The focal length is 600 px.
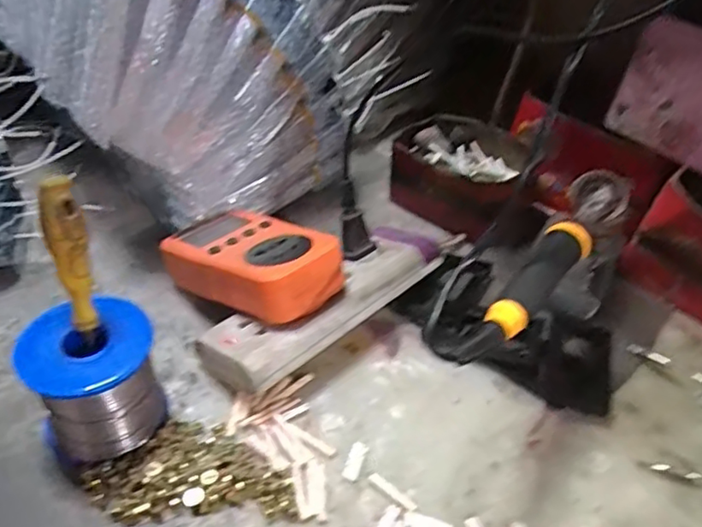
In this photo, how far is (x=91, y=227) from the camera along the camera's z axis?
45.5 cm

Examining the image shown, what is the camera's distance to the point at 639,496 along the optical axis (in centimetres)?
32.7

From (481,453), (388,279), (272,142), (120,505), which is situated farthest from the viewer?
(272,142)

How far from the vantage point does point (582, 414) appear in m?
0.364

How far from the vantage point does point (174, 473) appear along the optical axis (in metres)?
0.311

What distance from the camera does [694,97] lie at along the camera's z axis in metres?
0.409

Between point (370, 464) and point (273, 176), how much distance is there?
236mm

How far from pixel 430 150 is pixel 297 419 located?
268mm

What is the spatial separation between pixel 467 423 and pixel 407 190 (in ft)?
0.729

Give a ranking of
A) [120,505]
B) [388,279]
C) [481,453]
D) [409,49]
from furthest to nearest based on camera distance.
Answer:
[409,49] > [388,279] > [481,453] > [120,505]

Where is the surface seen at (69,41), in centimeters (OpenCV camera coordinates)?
(-17.3, -13.6, 36.8)

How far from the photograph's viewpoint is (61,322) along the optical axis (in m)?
0.310

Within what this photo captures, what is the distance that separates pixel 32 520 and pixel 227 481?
9.4cm

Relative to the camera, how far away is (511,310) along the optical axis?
0.891ft

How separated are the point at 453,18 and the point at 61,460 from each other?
1.817ft

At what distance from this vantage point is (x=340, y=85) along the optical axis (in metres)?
0.493

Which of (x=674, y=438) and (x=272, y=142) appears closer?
(x=674, y=438)

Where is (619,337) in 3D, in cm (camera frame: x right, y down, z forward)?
(18.4, 5.1, 41.2)

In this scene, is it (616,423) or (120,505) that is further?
(616,423)

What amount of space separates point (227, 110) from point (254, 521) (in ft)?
0.866

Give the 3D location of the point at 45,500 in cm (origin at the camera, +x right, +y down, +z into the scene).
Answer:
(-15.3, 11.9, 30.2)

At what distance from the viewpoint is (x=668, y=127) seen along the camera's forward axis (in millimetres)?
425

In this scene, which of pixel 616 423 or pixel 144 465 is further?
pixel 616 423
